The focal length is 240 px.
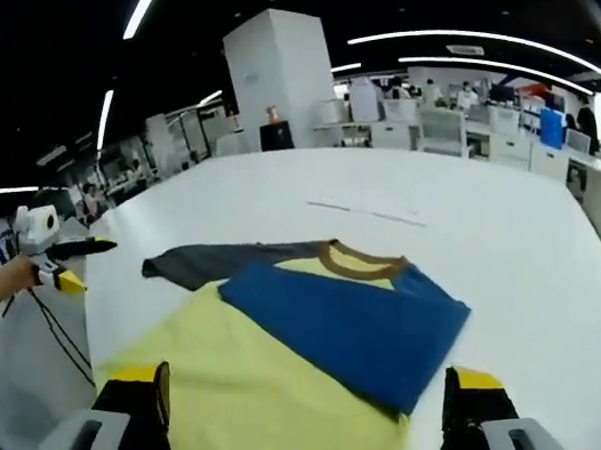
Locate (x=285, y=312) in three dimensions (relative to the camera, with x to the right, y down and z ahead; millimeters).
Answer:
(-19, 105, 279)

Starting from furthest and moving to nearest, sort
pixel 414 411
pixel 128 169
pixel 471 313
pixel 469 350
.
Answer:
pixel 128 169 > pixel 471 313 > pixel 469 350 > pixel 414 411

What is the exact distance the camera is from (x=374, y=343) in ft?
0.700

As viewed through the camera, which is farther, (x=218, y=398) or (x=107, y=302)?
(x=107, y=302)

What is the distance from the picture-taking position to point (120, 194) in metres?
3.999

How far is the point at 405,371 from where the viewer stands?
0.569 feet

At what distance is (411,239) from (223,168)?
47.99 inches

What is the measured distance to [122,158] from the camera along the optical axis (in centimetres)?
415.9

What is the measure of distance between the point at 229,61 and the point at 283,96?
1180 mm

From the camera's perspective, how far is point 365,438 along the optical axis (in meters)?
0.133

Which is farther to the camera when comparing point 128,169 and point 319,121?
point 128,169

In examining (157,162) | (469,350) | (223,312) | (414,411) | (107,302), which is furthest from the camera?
(157,162)

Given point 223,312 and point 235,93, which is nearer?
point 223,312

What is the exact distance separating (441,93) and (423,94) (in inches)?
24.49

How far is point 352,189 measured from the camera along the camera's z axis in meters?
0.617

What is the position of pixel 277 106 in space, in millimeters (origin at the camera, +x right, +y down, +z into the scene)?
(-285, -1468, 2729)

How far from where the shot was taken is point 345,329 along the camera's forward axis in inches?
9.37

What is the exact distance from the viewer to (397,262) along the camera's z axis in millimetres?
322

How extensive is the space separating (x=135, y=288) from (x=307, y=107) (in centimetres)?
297.2

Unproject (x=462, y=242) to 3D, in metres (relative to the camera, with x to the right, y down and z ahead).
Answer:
(0.266, 0.021, 0.335)

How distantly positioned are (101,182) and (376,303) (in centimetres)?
570.7

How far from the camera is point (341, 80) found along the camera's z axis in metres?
5.146

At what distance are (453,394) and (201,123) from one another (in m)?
6.070
